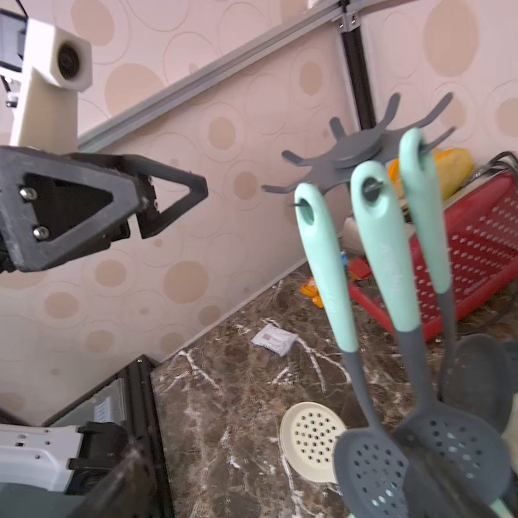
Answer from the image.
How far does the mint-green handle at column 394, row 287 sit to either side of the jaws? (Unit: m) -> 0.062 right
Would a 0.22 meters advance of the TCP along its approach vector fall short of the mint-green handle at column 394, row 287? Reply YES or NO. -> NO
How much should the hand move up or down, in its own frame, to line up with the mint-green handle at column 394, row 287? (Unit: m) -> 0.009 up
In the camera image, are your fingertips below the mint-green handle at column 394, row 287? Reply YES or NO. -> YES
